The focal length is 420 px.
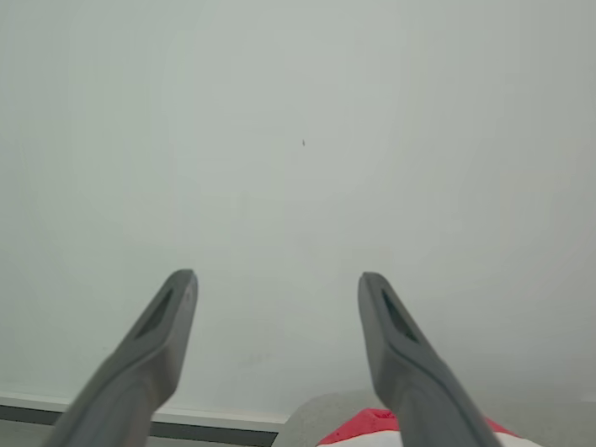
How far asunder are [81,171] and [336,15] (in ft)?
1.445

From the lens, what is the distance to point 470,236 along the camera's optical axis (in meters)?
0.653

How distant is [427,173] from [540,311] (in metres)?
0.312

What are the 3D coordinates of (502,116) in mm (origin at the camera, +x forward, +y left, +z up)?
(600, -289, 150)

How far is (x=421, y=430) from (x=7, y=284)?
0.820 metres

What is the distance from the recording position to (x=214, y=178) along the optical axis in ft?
2.085

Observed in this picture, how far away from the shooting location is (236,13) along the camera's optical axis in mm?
573

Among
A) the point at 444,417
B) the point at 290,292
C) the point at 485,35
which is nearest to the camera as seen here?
the point at 444,417

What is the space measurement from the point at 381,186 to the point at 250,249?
0.753 feet

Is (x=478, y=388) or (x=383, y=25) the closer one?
(x=383, y=25)

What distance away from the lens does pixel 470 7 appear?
564 mm

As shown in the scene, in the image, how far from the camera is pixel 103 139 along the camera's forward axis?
62.1 centimetres

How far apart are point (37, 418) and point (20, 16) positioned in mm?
718

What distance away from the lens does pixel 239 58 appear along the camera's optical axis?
0.589m

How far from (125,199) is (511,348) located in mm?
697

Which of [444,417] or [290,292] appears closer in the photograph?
[444,417]

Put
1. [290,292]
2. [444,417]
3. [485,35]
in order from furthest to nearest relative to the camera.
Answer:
[290,292]
[485,35]
[444,417]

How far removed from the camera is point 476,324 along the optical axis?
69.5 cm

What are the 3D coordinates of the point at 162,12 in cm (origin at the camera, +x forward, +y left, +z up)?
(57.4, 18.7, 28.8)

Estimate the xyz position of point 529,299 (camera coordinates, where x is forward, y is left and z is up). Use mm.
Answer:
(678, -383, -126)

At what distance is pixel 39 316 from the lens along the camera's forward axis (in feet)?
2.312

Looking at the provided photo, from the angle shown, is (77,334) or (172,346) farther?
(77,334)

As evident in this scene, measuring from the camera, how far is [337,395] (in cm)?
48.6
